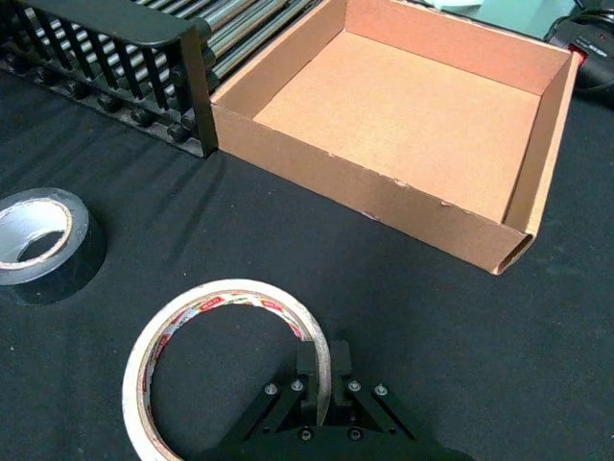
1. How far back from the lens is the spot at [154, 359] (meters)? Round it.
0.18 m
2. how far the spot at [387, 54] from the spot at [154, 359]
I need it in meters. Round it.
0.31 m
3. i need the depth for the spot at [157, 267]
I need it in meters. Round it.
0.21 m
